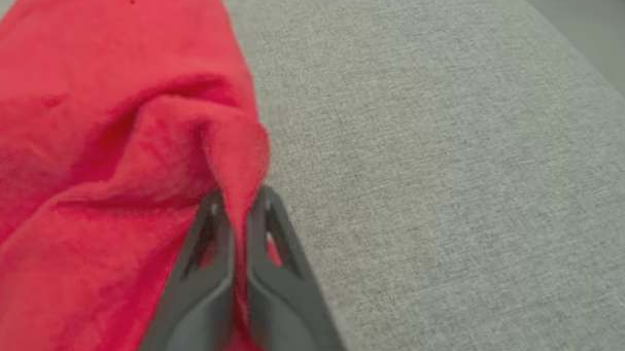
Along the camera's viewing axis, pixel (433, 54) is 24.9 cm out.
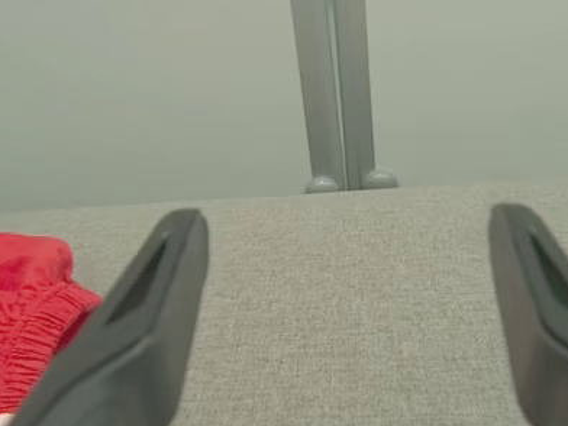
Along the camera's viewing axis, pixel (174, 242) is 10.4 cm out.
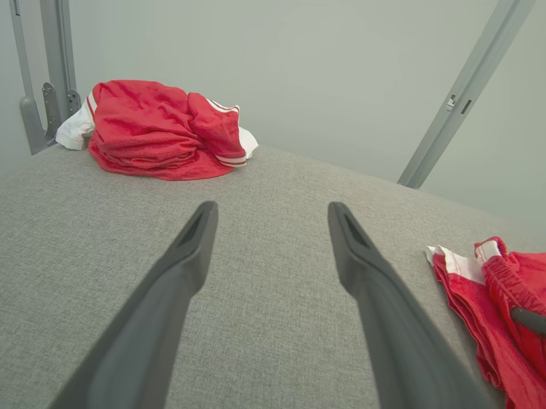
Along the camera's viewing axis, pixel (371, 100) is 68.1 cm out.
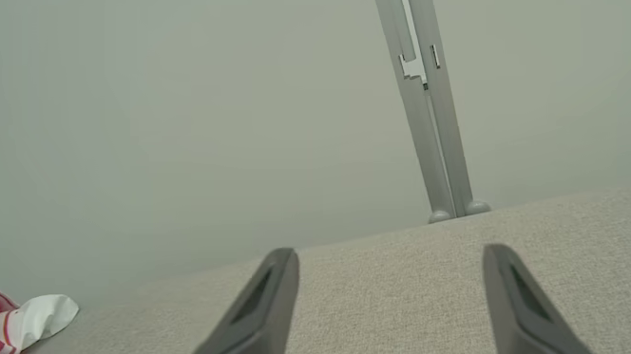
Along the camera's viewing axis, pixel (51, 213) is 94.7 cm out.
